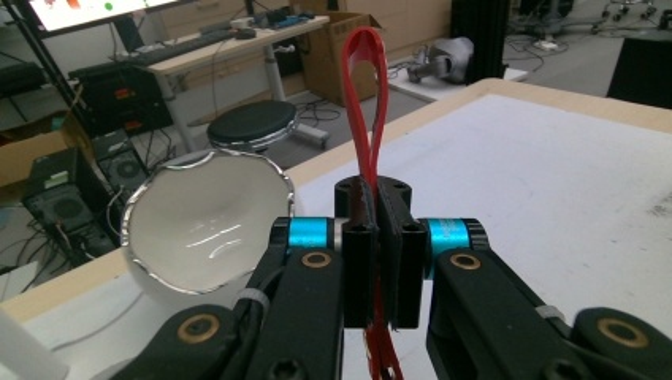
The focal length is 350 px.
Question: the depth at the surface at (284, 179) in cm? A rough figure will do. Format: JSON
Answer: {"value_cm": 28}

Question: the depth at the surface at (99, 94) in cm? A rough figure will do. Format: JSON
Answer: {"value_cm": 223}

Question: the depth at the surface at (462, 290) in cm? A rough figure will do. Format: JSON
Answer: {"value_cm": 6}

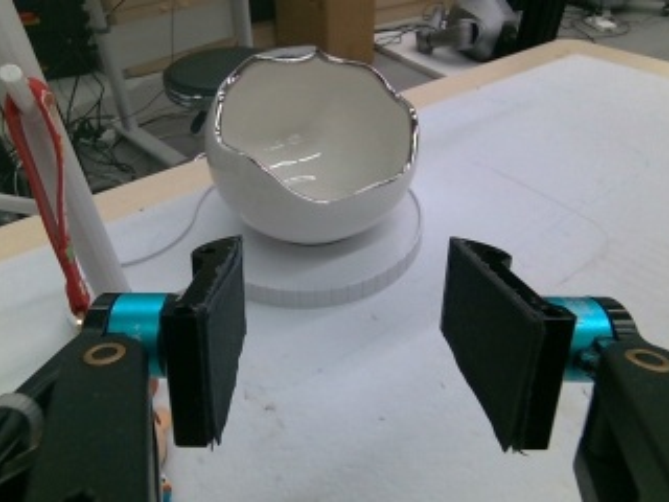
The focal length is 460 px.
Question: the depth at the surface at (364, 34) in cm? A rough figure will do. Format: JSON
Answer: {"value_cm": 231}

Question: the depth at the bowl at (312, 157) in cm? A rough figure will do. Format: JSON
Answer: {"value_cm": 34}

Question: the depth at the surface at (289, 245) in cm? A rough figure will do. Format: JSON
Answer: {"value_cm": 31}

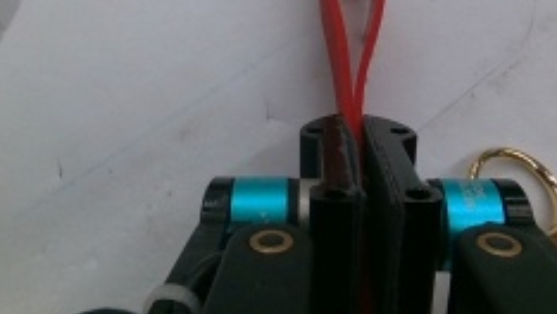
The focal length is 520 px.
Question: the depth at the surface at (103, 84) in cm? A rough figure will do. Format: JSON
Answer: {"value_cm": 12}

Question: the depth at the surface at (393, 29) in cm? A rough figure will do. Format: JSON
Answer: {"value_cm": 13}

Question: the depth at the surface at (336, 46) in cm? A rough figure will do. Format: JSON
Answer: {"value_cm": 11}

